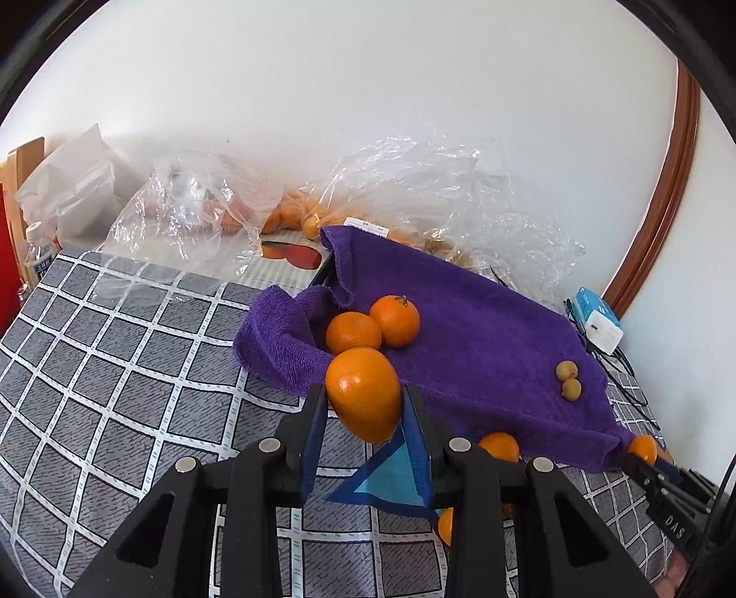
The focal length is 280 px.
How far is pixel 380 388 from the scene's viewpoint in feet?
0.36

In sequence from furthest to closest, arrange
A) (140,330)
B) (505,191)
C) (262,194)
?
(505,191) > (262,194) > (140,330)

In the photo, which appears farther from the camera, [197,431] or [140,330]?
[140,330]

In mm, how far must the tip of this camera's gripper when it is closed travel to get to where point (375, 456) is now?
56

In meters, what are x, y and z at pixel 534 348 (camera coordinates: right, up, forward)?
(0.211, -0.035, 0.303)

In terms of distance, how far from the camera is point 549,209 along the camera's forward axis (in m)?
0.41

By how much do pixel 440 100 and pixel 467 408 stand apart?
413 millimetres

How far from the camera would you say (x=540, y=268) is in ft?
1.31

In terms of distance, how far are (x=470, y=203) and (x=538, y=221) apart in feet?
0.37

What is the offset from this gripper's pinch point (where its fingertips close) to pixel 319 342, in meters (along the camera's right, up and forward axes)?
(-0.031, 0.019, 0.069)

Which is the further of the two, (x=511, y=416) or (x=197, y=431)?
(x=511, y=416)

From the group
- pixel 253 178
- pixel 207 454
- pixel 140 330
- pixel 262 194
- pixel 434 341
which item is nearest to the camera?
pixel 207 454

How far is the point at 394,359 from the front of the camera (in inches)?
8.66

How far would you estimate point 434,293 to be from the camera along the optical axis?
0.32m

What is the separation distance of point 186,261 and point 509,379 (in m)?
0.32

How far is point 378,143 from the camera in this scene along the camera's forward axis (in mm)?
322

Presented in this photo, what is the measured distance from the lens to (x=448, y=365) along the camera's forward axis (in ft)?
0.77

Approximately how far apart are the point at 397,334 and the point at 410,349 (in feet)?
0.09

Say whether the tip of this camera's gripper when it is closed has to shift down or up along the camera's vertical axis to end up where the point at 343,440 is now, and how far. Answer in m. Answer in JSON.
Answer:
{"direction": "down", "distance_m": 0.038}

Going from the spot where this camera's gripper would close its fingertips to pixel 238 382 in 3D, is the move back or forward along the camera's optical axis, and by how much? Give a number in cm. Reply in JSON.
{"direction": "forward", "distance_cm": 3.0}

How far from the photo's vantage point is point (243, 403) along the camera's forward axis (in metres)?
0.15

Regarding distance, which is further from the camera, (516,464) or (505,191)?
(505,191)

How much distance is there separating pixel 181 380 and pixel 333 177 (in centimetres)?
30.7

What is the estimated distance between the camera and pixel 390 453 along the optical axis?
0.16m

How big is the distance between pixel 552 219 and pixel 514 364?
1.132 ft

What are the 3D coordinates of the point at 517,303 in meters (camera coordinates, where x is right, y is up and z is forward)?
(0.199, 0.021, 0.329)

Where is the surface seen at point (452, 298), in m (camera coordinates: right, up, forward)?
(0.106, 0.026, 0.326)
